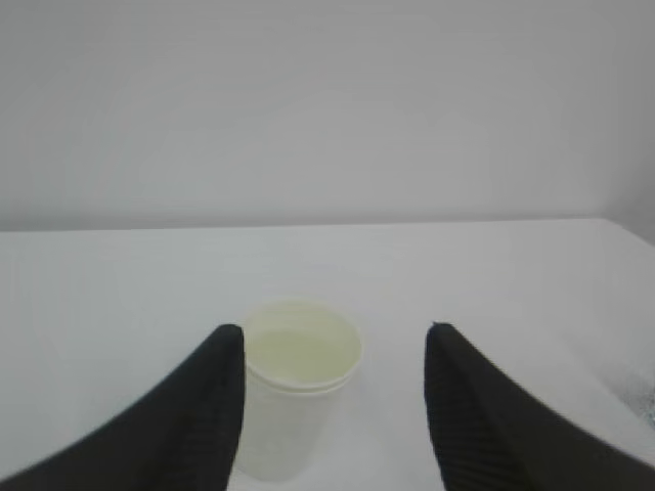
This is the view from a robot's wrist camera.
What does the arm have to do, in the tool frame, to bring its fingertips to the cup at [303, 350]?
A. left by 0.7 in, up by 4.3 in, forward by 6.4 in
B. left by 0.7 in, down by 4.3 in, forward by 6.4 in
B.
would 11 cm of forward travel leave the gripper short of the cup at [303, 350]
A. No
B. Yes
B.
